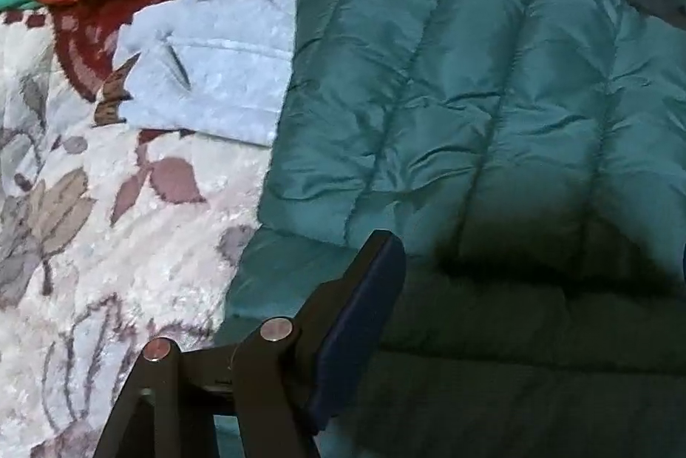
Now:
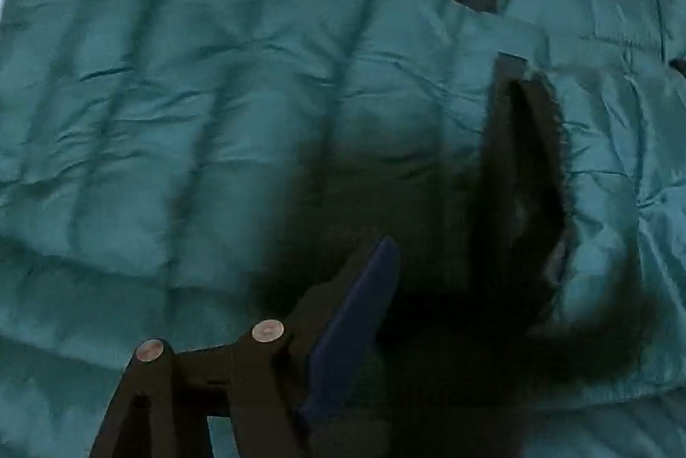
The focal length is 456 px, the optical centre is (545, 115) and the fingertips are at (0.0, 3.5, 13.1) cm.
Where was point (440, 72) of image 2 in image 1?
out of view
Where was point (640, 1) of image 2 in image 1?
out of view
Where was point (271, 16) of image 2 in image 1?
[624, 56]
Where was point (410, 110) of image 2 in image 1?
out of view
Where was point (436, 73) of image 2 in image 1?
out of view
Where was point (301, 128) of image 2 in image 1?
[678, 143]
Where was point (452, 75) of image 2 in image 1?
out of view
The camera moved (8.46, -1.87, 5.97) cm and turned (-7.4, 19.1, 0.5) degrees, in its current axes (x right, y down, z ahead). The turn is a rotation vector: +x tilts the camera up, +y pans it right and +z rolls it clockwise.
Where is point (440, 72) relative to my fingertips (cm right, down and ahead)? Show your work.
In image 1: out of view, so can't triangulate
Depth ≈ 19.8 cm
Right of the camera = (x − centre x) × depth ÷ focal length = (440 − 545) × 19.8 ÷ 456 = -4.6 cm
Down from the camera = (y − centre y) × depth ÷ focal length = (72 − 115) × 19.8 ÷ 456 = -1.9 cm
From the fingertips = (right, down, depth) − fingertips = (-4.6, -1.9, 19.8) − (0.0, 3.5, 13.1) = (-4.6, -5.4, 6.7) cm
Would the fingertips close on that exact spot? no
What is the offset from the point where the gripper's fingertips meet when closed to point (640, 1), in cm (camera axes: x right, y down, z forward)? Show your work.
In image 1: out of view, so can't triangulate
Depth ≈ 28.8 cm
Right of the camera ≈ 6.2 cm
Down from the camera ≈ -7.5 cm
From the fingertips = (right, down, depth) − fingertips = (6.2, -7.5, 28.8) − (0.0, 3.5, 13.1) = (6.2, -11.0, 15.7) cm
Would the fingertips close on that exact spot? no
